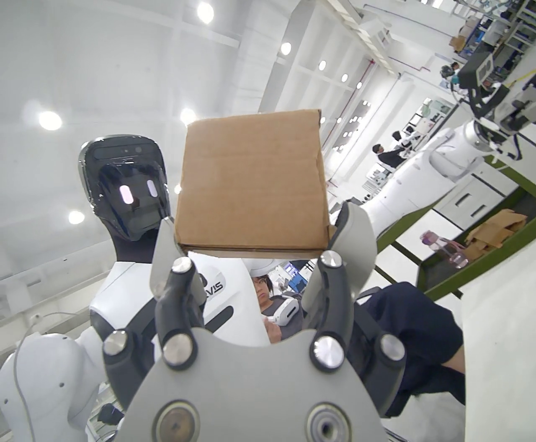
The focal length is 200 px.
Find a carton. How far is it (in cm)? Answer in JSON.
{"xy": [251, 179], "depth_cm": 10.4}
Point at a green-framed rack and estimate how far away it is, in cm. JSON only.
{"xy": [444, 286], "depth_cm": 64.8}
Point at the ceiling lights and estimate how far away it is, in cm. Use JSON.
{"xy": [50, 119], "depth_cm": 251.9}
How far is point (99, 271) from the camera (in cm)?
463.3
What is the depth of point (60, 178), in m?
3.03
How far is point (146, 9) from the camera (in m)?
2.47
